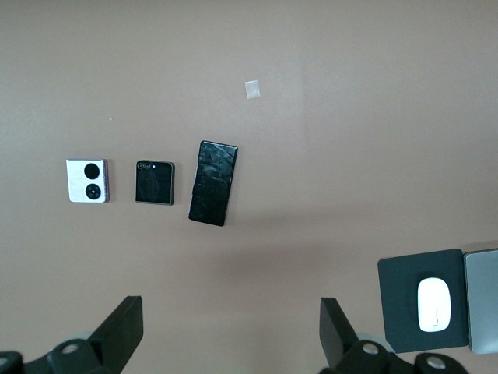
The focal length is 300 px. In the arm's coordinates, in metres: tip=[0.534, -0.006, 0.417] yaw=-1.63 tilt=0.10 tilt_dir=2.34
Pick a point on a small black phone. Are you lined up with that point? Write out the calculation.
Small black phone: pixel (216, 157)
Spot straight below the gripper: (261, 186)
Error right in the image ≈ -0.084 m
Error up in the image ≈ 0.057 m
Image right, in the arm's axes = (cos(yaw), sin(yaw)) = (cos(-1.63), sin(-1.63)) = (-0.059, -0.998)
Image up, in the arm's axes = (-sin(yaw), cos(yaw)) = (0.998, -0.059)
Move = error right * image right + error up * image up = -0.084 * (-0.059, -0.998) + 0.057 * (0.998, -0.059) = (0.062, 0.080) m
Goal = tip + move = (0.534, -0.006) + (0.062, 0.080) = (0.596, 0.074) m
Length of the move = sqrt(0.062^2 + 0.080^2) = 0.101 m
Lined up (within 0.02 m)? 0.101 >= 0.02, so no
